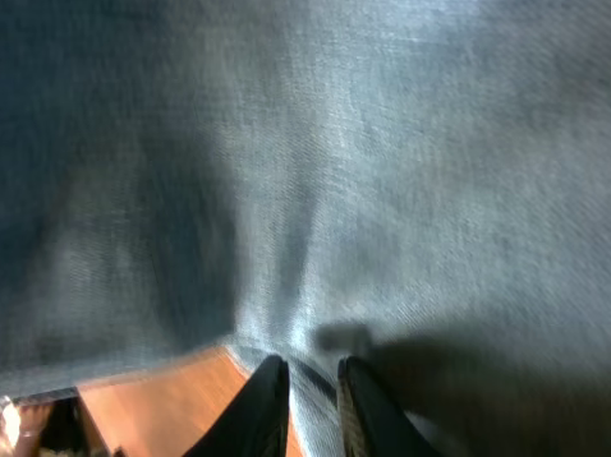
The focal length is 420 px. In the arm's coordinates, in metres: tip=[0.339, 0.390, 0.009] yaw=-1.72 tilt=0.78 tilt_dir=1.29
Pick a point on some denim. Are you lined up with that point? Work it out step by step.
Denim: pixel (399, 181)
Where the gripper would land, going straight down: (352, 349)
Offset right in the picture: about 0.008 m
Offset up in the picture: about 0.045 m
Picture right, in the arm's axes = (cos(yaw), sin(yaw)) = (cos(-1.72), sin(-1.72)) = (-0.149, -0.989)
Picture up, in the arm's axes = (-sin(yaw), cos(yaw)) = (0.989, -0.149)
Move = offset right * picture right + offset up * picture up = 0.008 * (-0.149, -0.989) + 0.045 * (0.989, -0.149) = (0.043, -0.015) m
Target = tip + move = (0.339, 0.390) + (0.043, -0.015) = (0.382, 0.375) m
Length of the move = sqrt(0.043^2 + (-0.015)^2) = 0.046 m
Lined up (within 0.02 m)? 0.046 >= 0.02, so no
